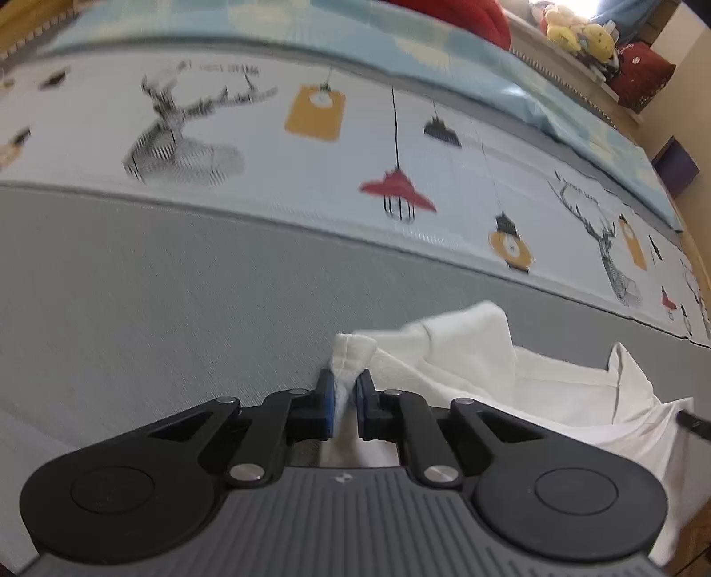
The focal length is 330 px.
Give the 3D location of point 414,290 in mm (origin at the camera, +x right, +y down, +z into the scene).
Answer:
(56, -6, 266)

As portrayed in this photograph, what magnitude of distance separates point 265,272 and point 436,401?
0.484 ft

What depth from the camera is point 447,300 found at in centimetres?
27.1

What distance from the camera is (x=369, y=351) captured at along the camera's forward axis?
17.3cm

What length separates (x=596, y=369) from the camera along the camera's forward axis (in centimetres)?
28.1

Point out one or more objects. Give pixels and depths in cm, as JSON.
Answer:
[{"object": "white T-shirt", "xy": [511, 381], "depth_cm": 22.0}, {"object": "bedsheet", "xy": [156, 301], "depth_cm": 20.5}]

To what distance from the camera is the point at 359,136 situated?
343 mm

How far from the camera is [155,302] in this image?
205mm

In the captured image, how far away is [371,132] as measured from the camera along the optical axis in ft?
1.16

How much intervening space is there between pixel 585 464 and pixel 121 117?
45.0 cm

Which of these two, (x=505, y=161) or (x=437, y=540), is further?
(x=505, y=161)

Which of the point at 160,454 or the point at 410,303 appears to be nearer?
the point at 160,454

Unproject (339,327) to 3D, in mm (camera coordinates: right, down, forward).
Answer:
(-5, 21, 234)

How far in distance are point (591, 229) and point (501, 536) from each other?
544 millimetres

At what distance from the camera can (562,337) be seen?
291 mm

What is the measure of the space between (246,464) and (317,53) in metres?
0.56

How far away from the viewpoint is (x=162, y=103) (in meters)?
0.29

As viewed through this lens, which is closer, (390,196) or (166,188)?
(166,188)
